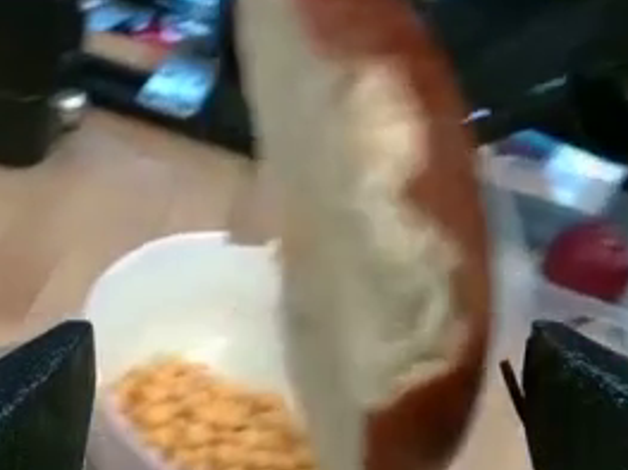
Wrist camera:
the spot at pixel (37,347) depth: 9.3 cm.
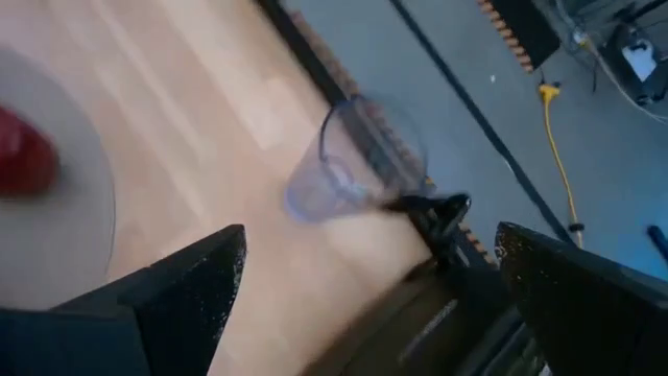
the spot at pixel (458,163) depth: 169.8 cm.
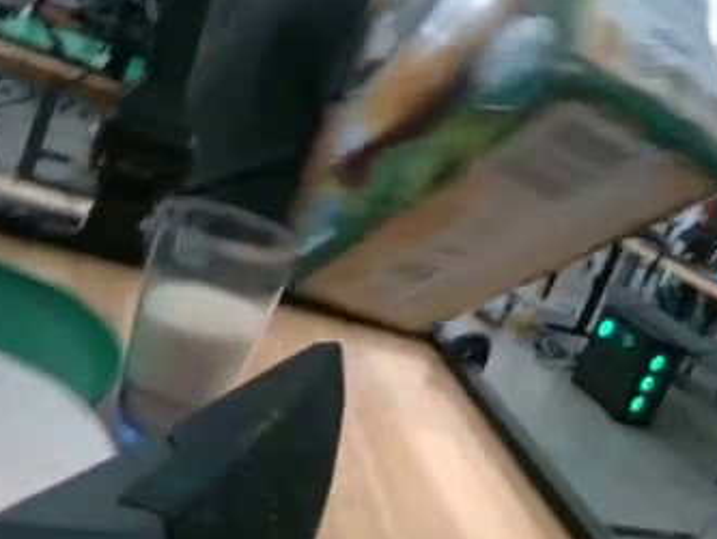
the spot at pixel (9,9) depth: 282.1 cm.
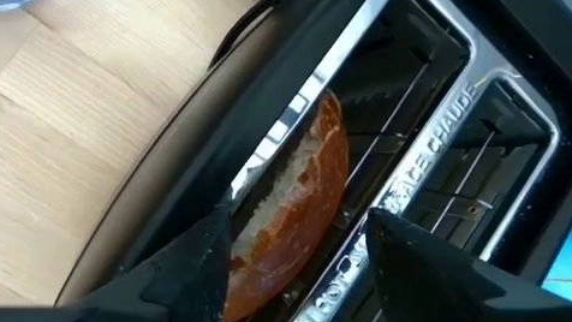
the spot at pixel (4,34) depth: 21.1 cm.
